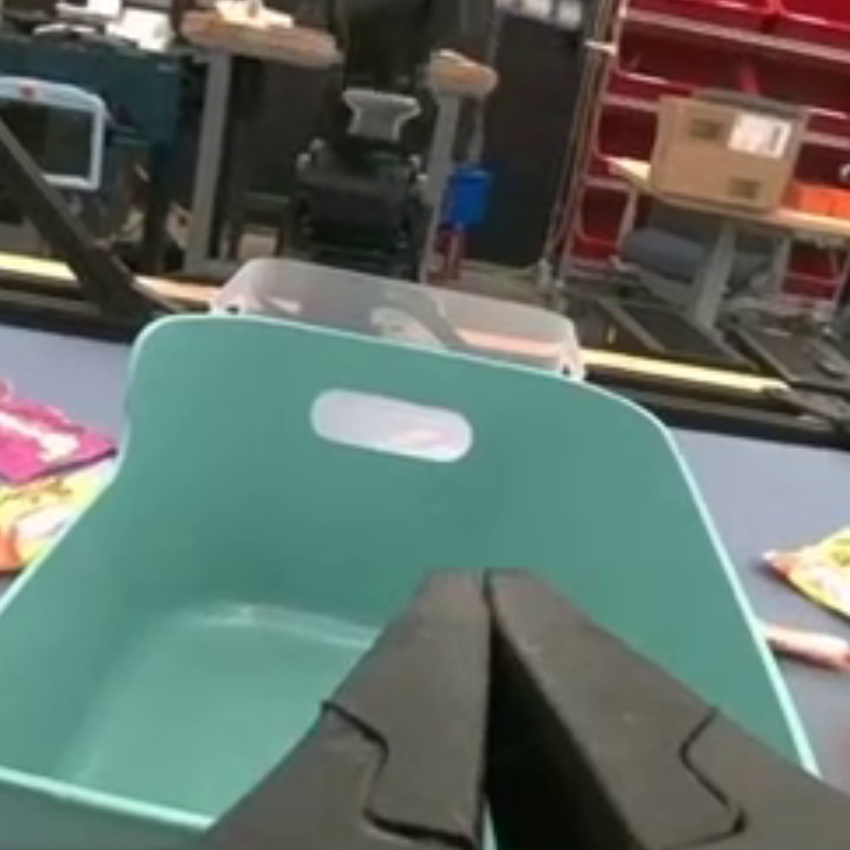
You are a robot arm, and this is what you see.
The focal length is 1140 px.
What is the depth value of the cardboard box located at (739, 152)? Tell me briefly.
Estimated at 2868 millimeters.
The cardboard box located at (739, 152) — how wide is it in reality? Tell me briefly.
About 346 millimeters across.
